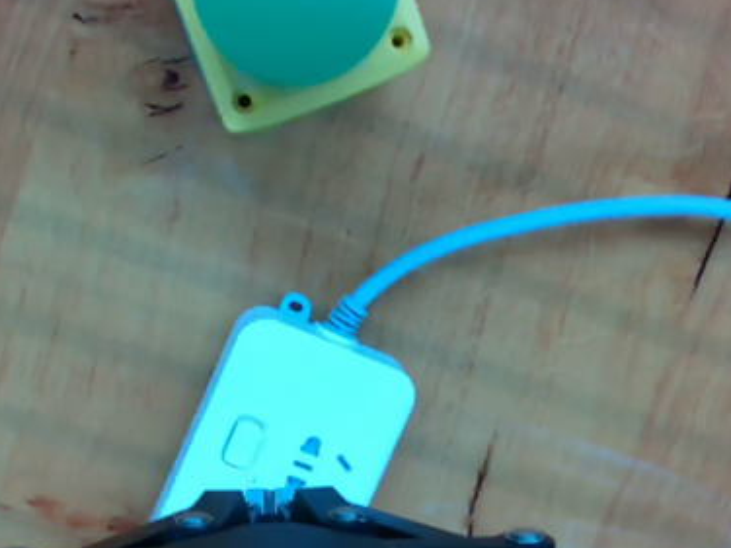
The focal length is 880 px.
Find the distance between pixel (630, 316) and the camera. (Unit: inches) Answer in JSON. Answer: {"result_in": 15.0}
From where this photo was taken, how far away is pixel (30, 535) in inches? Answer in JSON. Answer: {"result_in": 13.8}
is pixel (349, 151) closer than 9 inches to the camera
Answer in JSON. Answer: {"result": false}
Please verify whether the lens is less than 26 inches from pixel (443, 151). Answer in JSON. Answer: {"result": true}
